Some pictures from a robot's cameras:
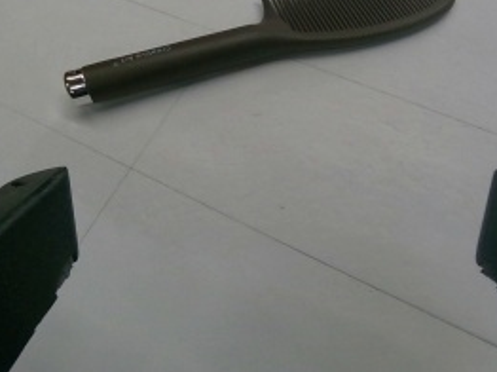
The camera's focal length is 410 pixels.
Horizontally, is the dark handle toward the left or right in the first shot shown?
left
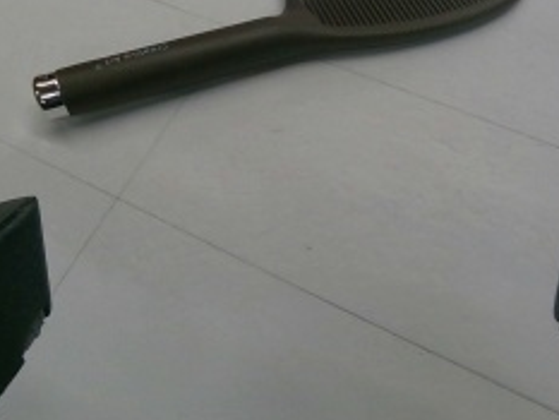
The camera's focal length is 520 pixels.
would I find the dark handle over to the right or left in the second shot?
left
